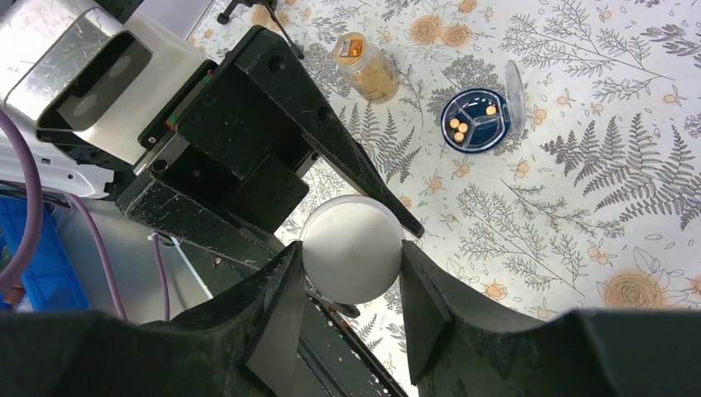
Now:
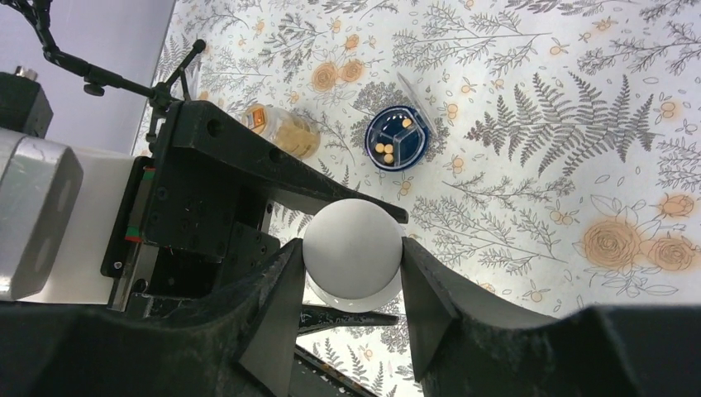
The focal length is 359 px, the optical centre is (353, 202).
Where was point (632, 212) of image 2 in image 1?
[666, 277]
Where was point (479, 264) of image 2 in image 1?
[502, 265]
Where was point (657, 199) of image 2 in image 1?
[695, 275]
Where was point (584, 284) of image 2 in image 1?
hidden
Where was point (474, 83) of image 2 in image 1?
[573, 99]
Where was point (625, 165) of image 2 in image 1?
[681, 233]
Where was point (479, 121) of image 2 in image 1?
[561, 137]
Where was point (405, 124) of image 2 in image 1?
[489, 111]
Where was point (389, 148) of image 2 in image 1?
[464, 127]
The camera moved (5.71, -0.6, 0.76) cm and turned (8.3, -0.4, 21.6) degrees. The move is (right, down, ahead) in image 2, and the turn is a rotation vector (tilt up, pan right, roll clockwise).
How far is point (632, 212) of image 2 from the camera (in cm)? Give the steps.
Match in image 1: (666, 277)
Lens distortion: small
With the camera's turn undone = (666, 277) rotated by (-8.3, 0.4, -21.6) degrees = (691, 206)
Shift in x = 691 − 632 = 59 px
Pixels from centre = 691 − 353 = 338 px
Depth = (focal length × move right − pixels from centre × move ahead) ÷ shift = (359 × 5.71 − 338 × 0.76) ÷ 59 = (2049.89 − 256.88) ÷ 59 = 1793.01 ÷ 59 = 30.4 cm
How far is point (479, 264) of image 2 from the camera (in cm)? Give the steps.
Match in image 1: (502, 265)
Lens distortion: small
With the camera's turn undone = (502, 265) rotated by (-8.3, 0.4, -21.6) degrees = (532, 257)
Shift in x = 532 − 479 = 53 px
Pixels from centre = 532 − 353 = 179 px
Depth = (focal length × move right − pixels from centre × move ahead) ÷ shift = (359 × 5.71 − 179 × 0.76) ÷ 53 = (2049.89 − 136.04) ÷ 53 = 1913.85 ÷ 53 = 36.1 cm
